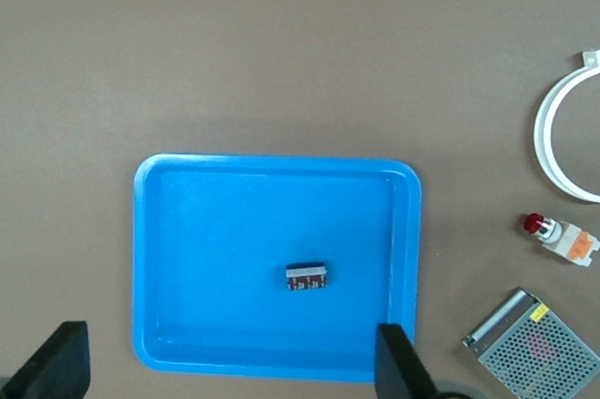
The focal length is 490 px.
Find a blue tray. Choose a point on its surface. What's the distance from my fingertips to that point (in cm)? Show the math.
Where the fingertips would meet: pixel (232, 351), depth ≈ 16.4 cm
Blue tray: pixel (221, 221), depth ≈ 59.7 cm
Ahead = object depth − fingertip depth = 59.7 − 16.4 = 43.3 cm
Right of the fingertips ≈ -4.0 cm
Down from the fingertips ≈ 0.4 cm
Distance = √(ahead² + right² + down²) = √(43.3² + (-4.0)² + 0.4²) = 43.5 cm
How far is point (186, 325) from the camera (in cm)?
60.6
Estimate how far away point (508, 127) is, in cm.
57.8
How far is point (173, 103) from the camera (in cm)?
59.3
